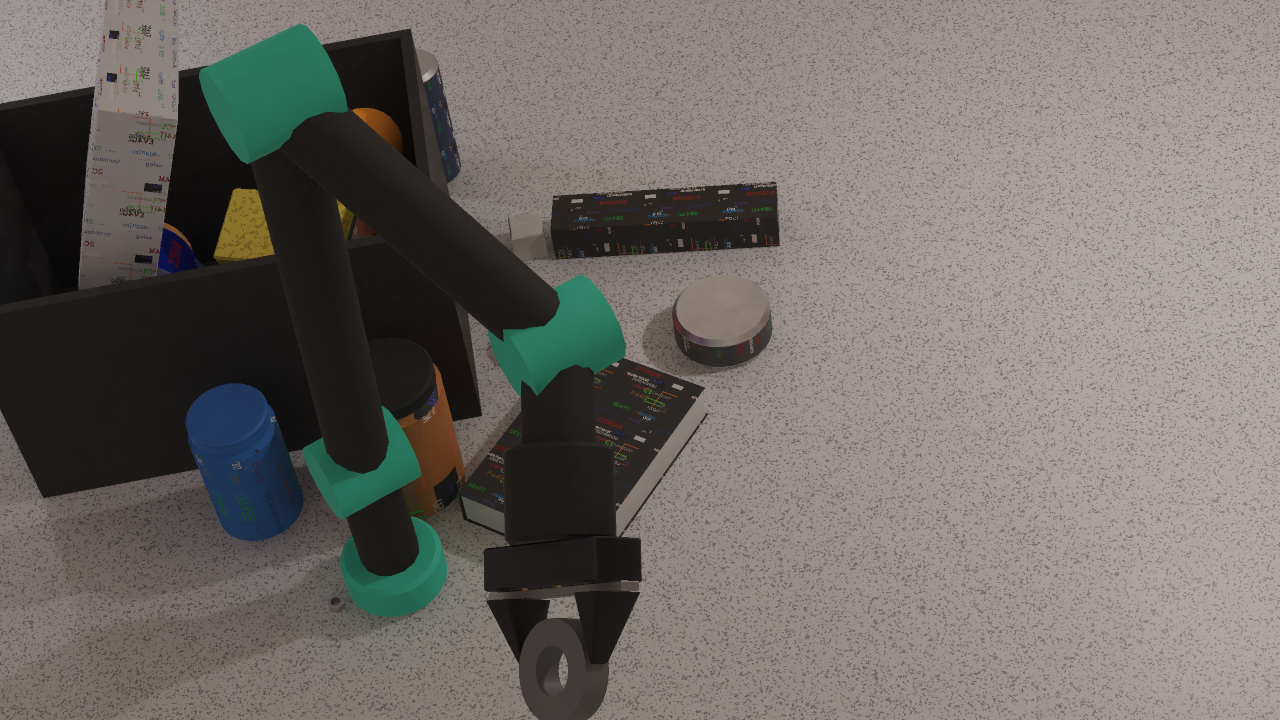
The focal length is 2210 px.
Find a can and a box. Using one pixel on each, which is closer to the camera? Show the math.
Can: at (722, 321), depth ≈ 189.3 cm
Box: at (130, 142), depth ≈ 169.2 cm
Depths: 169.2 < 189.3
Closer: box
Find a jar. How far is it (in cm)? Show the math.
Pixel: (244, 462)
Edges: (215, 387), (273, 535)
Span in pixels = √((273 − 215)² + (535 − 387)²) = 159 px
Physical span ≈ 13.5 cm
Depth = focal length × physical span ÷ span in pixels = 2210 × 13.5 ÷ 159 = 187.6 cm
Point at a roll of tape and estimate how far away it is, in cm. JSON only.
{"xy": [545, 672], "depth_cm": 141.5}
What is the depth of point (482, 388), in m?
1.918
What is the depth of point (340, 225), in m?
1.445
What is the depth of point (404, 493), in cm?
179.4
